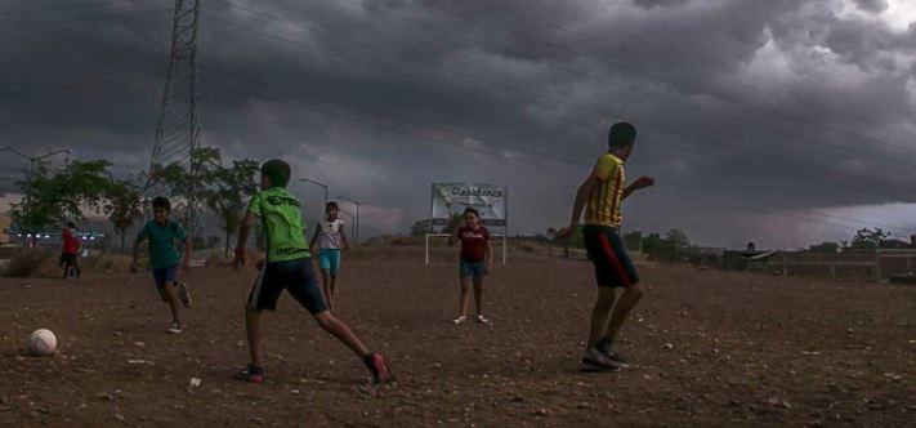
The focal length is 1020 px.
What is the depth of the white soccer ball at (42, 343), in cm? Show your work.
Opposite edges: (28, 342), (57, 342)
Real span ~ 24.8 cm
Span in the image = 57 - 28 = 29 px
Distance from the camera = focal length * real span / span in the image = 1020 * 24.8 / 29 = 872.3 cm
